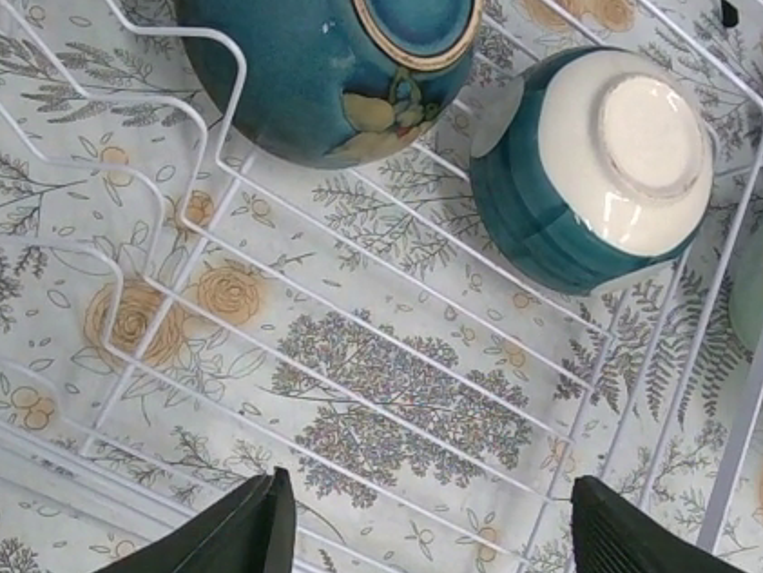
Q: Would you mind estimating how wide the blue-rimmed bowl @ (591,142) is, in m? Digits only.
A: 0.106
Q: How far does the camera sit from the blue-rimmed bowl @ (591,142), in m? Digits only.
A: 0.321
